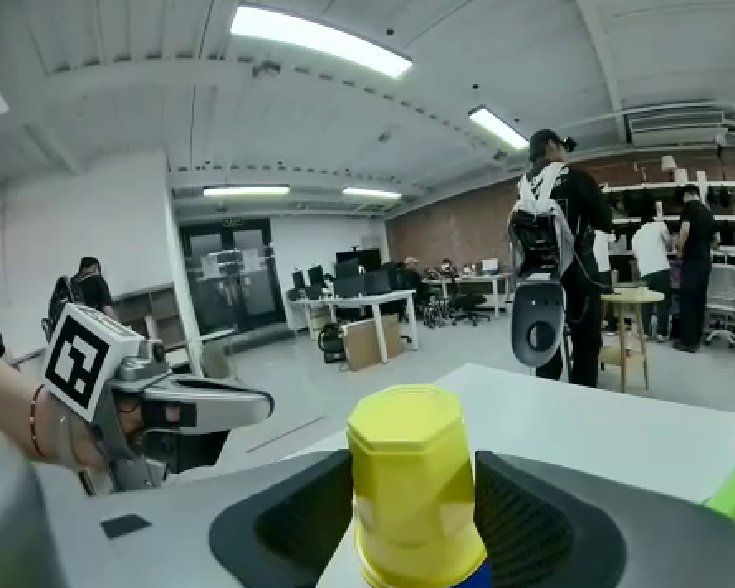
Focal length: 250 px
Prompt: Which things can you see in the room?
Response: I can see a yellow cup, gripper jaws, several people, desks with monitors, a wooden stool, shelves, doors and ceiling lights.

Prompt: Which is closest to the camera between the spot at pixel (x=239, y=366) and the upside-down yellow cup near (x=413, y=487)?
Response: I'd say the upside-down yellow cup near (x=413, y=487).

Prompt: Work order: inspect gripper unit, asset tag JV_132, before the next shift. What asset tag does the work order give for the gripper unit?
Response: The work order gives the asset tag JV_132.

Prompt: Estimate the real-world distance between the spot at pixel (x=239, y=366) and the upside-down yellow cup near (x=413, y=487).
Response: Roughly 14.1 feet.

Prompt: Is it the case that the spot at pixel (x=194, y=237) is closer to the camera than the spot at pixel (x=419, y=204)? Yes or no?
Response: yes

Prompt: how far away is the spot at pixel (x=239, y=378) from the camera in this shot
Response: Looks like 10.2 feet.

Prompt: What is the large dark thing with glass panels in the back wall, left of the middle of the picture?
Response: It is a set of double doors.

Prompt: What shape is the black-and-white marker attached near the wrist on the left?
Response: Square.

